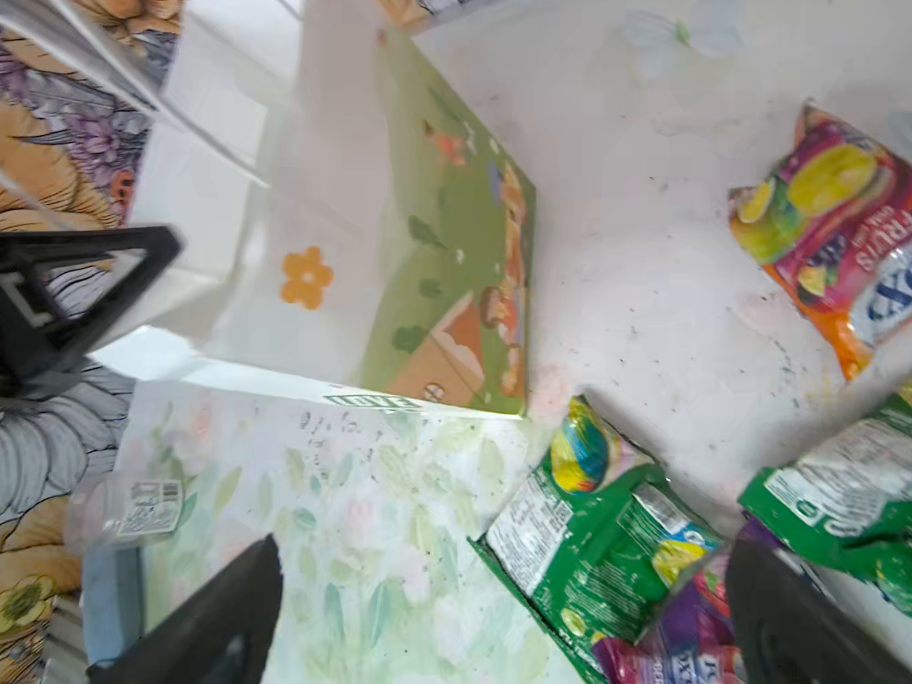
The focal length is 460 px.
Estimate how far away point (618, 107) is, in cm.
42.9
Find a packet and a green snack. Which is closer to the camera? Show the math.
Packet: at (859, 233), depth ≈ 26.9 cm
Green snack: at (591, 542), depth ≈ 30.5 cm
Depths: 26.9 < 30.5
Closer to the camera: packet
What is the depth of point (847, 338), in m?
0.27
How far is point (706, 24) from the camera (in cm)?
41.0
